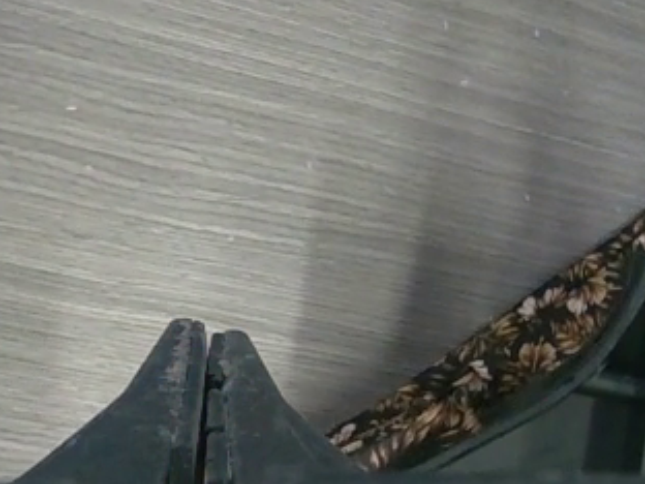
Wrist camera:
Say the depth of the point at x=185, y=195.
(A) 22.7 centimeters (B) 32.5 centimeters
(B) 32.5 centimeters
Tell me: the point at x=573, y=396 or the point at x=182, y=21, which is nearer the camera?
(A) the point at x=182, y=21 (B) the point at x=573, y=396
(B) the point at x=573, y=396
Give an estimate of the distance between the point at x=182, y=21 and the point at x=185, y=195.
(A) 6.5 centimeters (B) 2.1 centimeters (C) 4.5 centimeters (D) 3.1 centimeters
(A) 6.5 centimeters
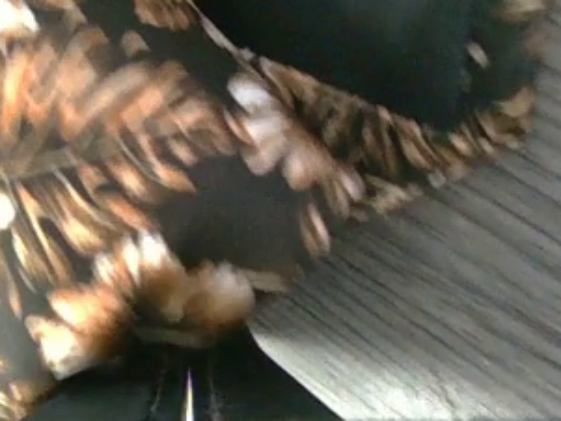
Say the depth of the point at x=56, y=401.
(A) 8.7 centimeters (B) 18.4 centimeters
(A) 8.7 centimeters
Tell me: the point at x=470, y=407 or the point at x=547, y=43, which is nearer the camera?
(A) the point at x=547, y=43 (B) the point at x=470, y=407
(A) the point at x=547, y=43
Give an estimate of the distance between the point at x=386, y=81 and the point at x=73, y=62.
(A) 4.4 centimeters (B) 2.2 centimeters (C) 18.4 centimeters (D) 9.0 centimeters
(A) 4.4 centimeters
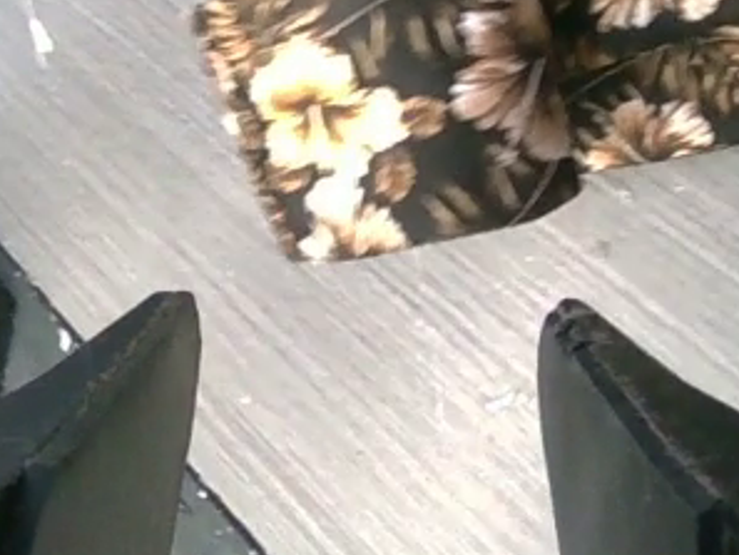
Say the depth of the point at x=496, y=63.
(A) 9.4 centimeters (B) 26.2 centimeters (C) 15.7 centimeters
(C) 15.7 centimeters
Tell me: the point at x=421, y=262 or the point at x=63, y=16, which is nearer the camera?
(A) the point at x=63, y=16 (B) the point at x=421, y=262
(B) the point at x=421, y=262
Give an estimate of the distance between the point at x=421, y=262 and the point at x=53, y=16.
(A) 15.5 centimeters (B) 61.3 centimeters (C) 30.8 centimeters
(A) 15.5 centimeters
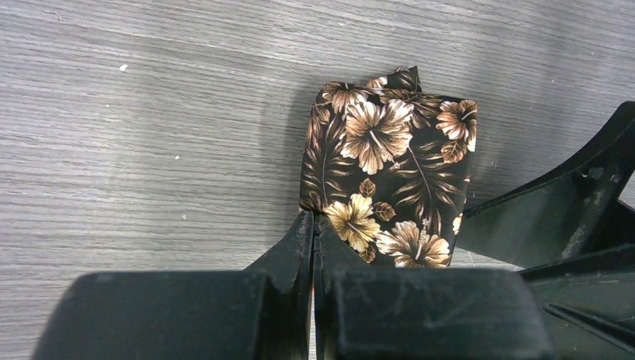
Say the depth of the point at x=421, y=86.
(A) 3.7 centimeters (B) 17.9 centimeters (C) 8.1 centimeters (D) 39.3 centimeters
(B) 17.9 centimeters
Tell me: the point at x=374, y=162 or the point at x=481, y=71, which is nearer the camera?
(A) the point at x=481, y=71 (B) the point at x=374, y=162
(B) the point at x=374, y=162
Give an estimate of the distance between the point at x=374, y=162 and the point at x=18, y=300.
(A) 6.9 centimeters (B) 11.1 centimeters (C) 17.9 centimeters
(C) 17.9 centimeters
